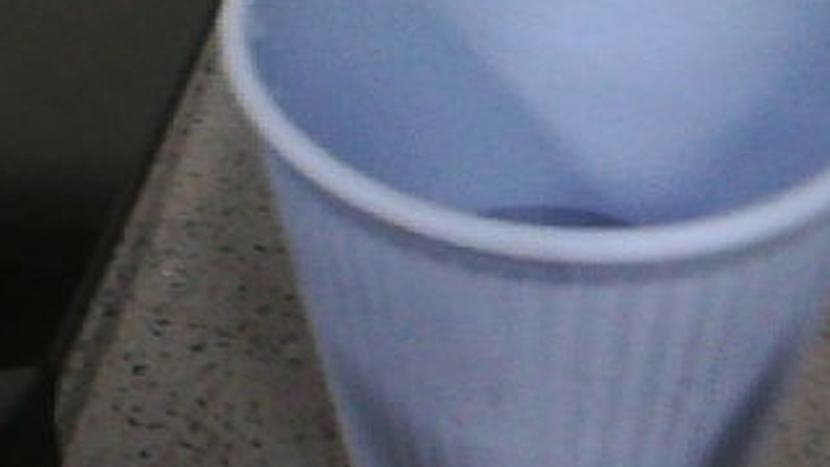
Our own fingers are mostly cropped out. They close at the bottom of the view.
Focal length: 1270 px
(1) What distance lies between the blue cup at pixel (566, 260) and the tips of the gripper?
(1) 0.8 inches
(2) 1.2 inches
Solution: 1
